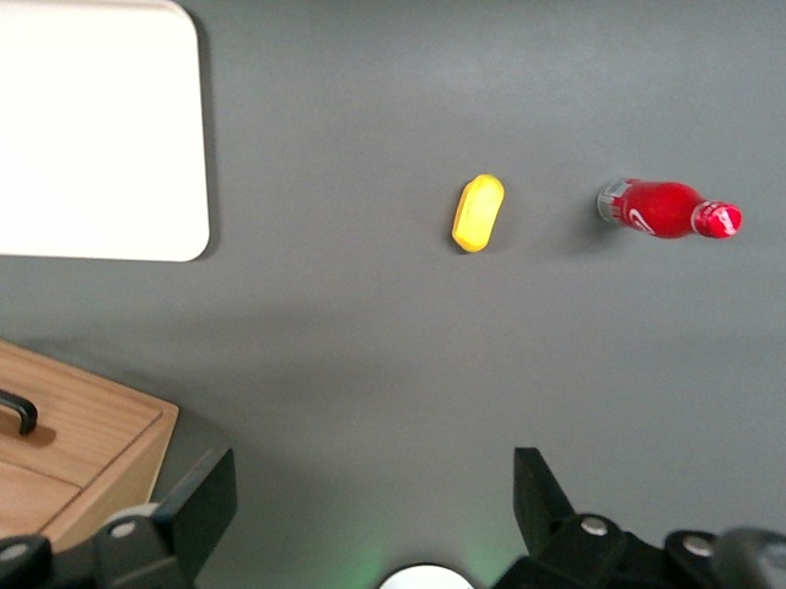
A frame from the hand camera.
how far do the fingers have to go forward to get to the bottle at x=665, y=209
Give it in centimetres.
About 27.1 cm, forward only.
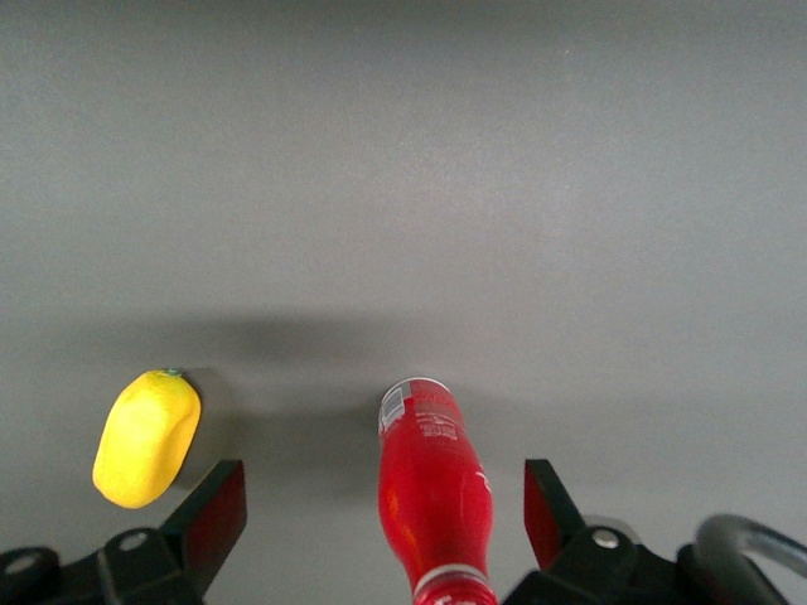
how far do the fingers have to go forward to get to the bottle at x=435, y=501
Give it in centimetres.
About 3.0 cm, forward only.
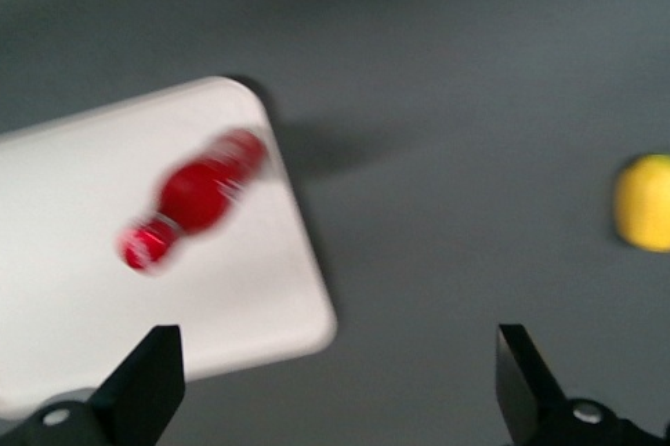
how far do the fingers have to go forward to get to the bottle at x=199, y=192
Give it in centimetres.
About 18.2 cm, forward only.
